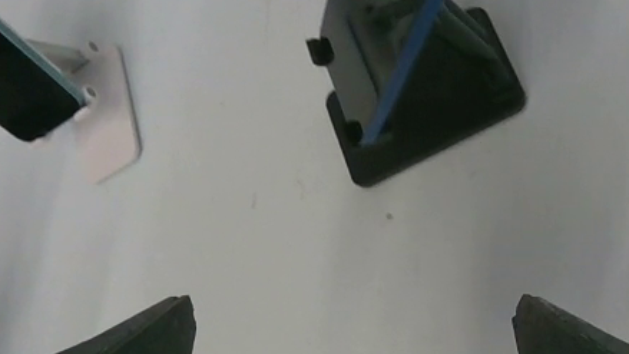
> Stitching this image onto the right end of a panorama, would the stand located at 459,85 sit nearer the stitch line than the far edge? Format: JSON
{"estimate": "no"}
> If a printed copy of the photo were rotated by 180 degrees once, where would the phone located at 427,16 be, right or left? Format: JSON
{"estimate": "left"}
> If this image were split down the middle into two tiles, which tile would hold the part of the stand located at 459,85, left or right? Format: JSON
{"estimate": "right"}
